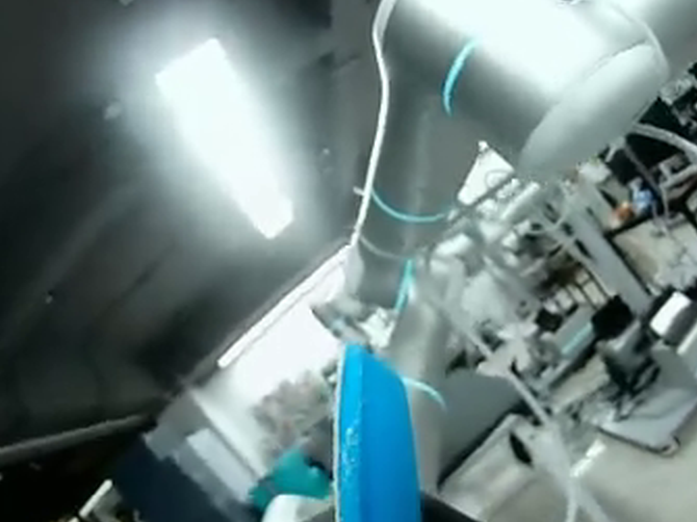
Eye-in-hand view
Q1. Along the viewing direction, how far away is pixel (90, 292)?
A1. about 12.3 ft

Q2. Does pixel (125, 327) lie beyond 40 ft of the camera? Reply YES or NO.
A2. NO

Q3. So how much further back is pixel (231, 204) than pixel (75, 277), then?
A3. about 4.1 ft

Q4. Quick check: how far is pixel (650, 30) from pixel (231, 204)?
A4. about 15.4 ft

